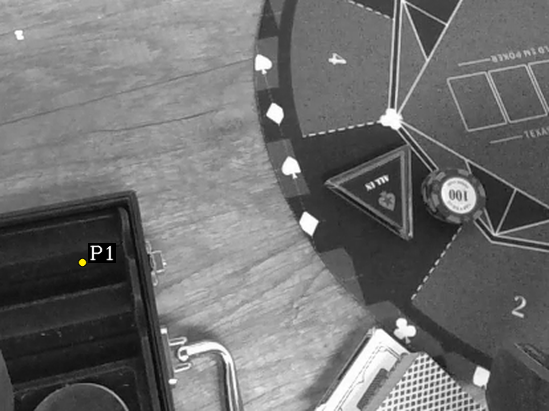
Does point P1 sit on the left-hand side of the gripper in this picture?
Yes

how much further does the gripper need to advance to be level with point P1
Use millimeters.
205 millimetres

